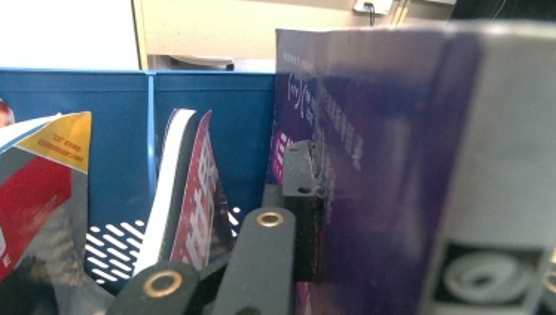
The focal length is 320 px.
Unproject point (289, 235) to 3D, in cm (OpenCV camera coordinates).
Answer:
(0.3, 1.7, 7.2)

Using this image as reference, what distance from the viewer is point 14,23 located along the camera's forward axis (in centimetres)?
114.9

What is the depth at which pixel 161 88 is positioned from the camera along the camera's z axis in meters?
0.202

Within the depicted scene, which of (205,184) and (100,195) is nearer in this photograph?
(205,184)

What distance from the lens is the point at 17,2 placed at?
1.109 m

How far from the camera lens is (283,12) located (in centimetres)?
138.3

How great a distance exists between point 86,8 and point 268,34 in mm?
696

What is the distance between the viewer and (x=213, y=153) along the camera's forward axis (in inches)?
9.70

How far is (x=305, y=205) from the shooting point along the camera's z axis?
0.089 meters

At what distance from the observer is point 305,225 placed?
9.1 cm

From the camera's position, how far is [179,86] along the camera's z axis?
205 mm

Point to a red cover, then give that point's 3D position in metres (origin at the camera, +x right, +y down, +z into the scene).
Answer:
[5, 223], at (-0.132, 0.032, 0.162)

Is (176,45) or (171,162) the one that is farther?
(176,45)

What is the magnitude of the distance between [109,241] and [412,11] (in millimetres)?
1673

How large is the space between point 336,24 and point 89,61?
1.065m

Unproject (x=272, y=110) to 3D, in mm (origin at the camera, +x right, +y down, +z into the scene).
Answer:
(-4, -34, 237)

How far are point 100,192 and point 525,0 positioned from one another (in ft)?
5.306
